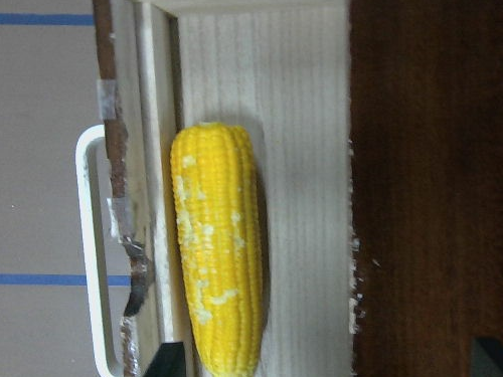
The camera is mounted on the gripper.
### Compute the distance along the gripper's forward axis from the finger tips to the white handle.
I'd say 5.1 inches.

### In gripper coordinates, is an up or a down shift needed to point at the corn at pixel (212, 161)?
It's up.

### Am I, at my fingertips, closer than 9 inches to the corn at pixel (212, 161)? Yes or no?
yes

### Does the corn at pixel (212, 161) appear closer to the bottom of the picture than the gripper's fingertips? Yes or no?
No.

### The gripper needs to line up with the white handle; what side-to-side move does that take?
Best guess: 5.4 inches to the left.

